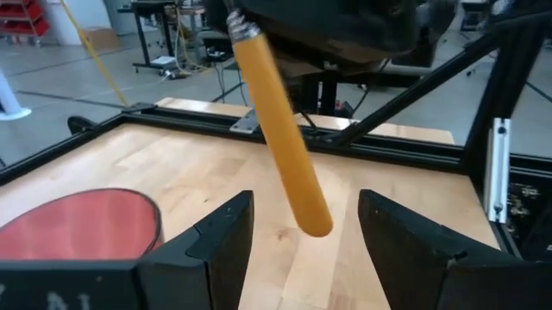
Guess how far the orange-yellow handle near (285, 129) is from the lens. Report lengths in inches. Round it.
4 in.

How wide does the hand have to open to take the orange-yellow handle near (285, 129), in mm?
14 mm.

